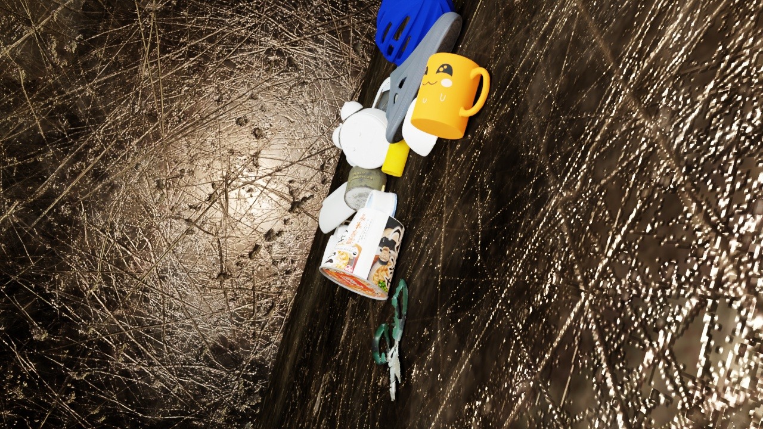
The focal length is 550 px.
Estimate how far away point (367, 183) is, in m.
1.21
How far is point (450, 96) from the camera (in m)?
0.72
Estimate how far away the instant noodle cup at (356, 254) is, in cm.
92.2
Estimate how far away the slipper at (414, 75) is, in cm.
101.7
